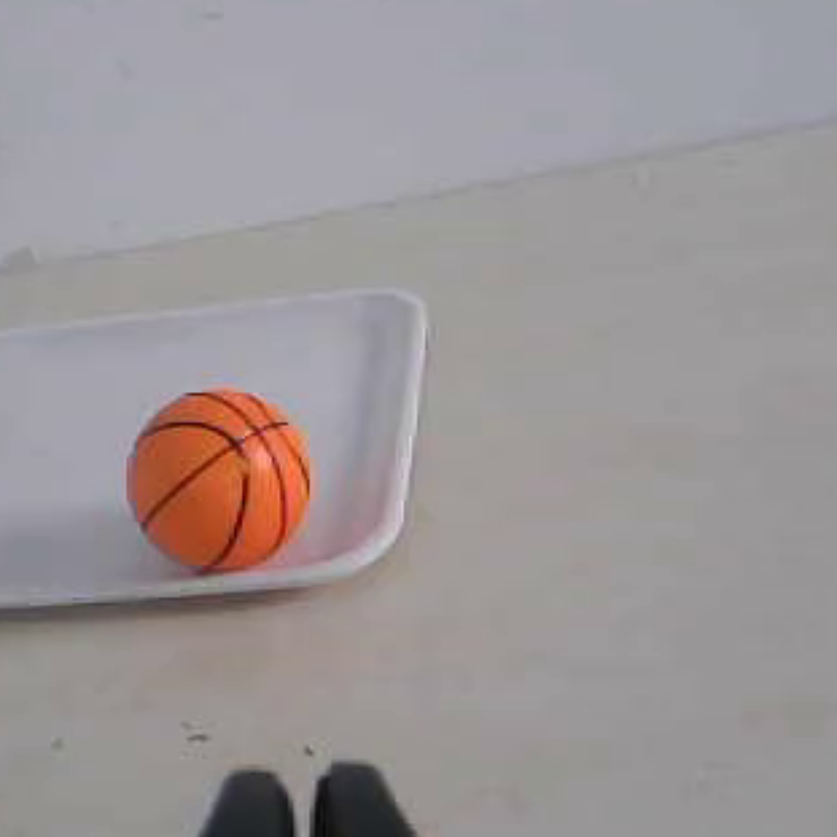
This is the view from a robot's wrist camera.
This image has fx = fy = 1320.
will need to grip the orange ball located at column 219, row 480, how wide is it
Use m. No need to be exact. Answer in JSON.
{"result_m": 0.06}
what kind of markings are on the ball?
thin black curved lines
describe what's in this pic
A small orange toy basketball sits in a white tray on a pale beige surface, with two dark gripper fingertips at the bottom edge.
